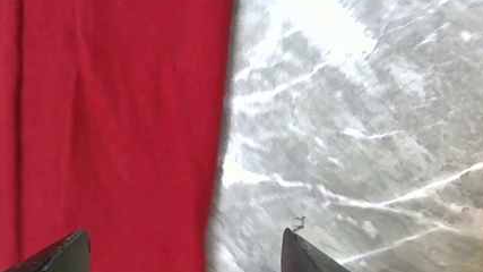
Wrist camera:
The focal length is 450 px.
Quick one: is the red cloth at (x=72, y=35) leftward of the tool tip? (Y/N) Y.
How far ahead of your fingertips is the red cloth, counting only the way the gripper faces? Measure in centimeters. 17.5 cm.
